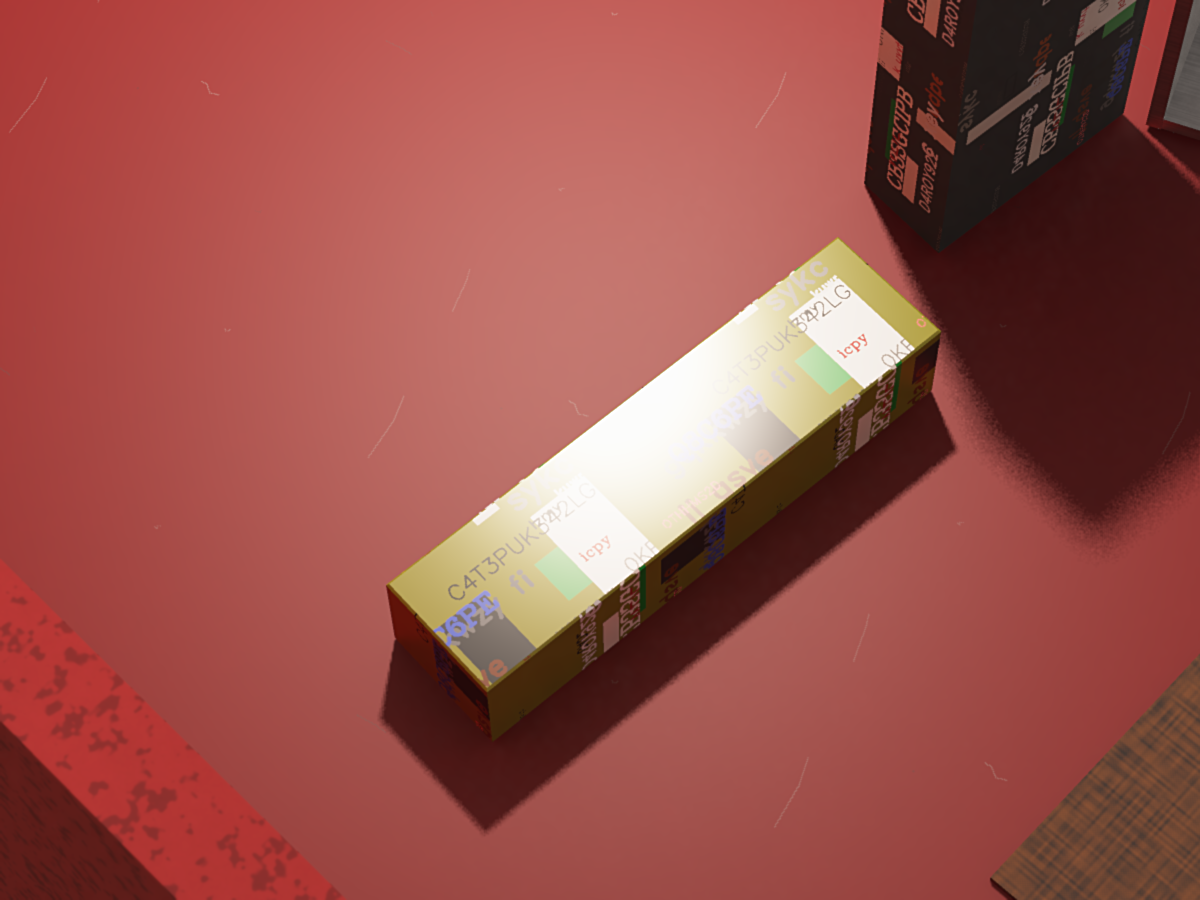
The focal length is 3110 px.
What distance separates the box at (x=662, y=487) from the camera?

about 963 millimeters

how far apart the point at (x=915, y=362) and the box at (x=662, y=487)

about 95 millimeters

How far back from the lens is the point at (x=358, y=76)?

about 1087 millimeters

